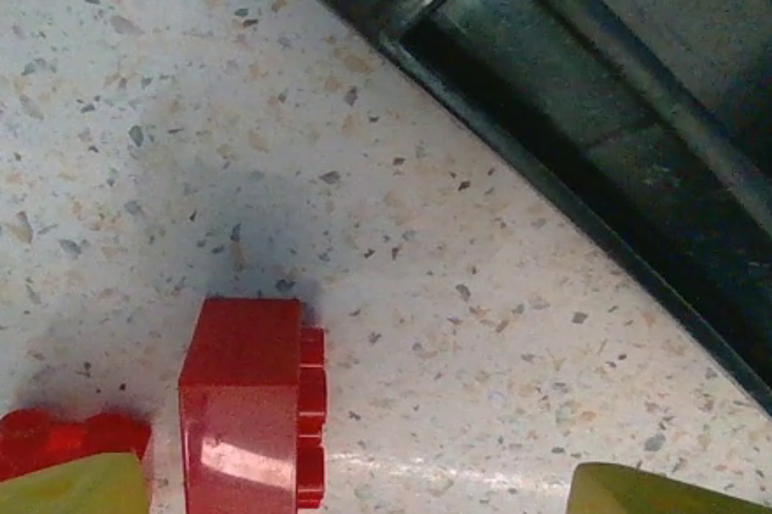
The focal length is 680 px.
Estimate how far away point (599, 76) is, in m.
0.08
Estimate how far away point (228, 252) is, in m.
0.13
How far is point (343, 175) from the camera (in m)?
0.13
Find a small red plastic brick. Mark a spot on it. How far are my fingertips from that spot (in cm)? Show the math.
Where the fingertips would meet: pixel (355, 495), depth ≈ 9.3 cm
Small red plastic brick: pixel (251, 382), depth ≈ 10.8 cm
Ahead = object depth − fingertip depth = 10.8 − 9.3 = 1.5 cm
Right of the fingertips ≈ -1.6 cm
Down from the fingertips ≈ -1.3 cm
Total distance = √(ahead² + right² + down²) = √(1.5² + (-1.6)² + (-1.3)²) = 2.5 cm
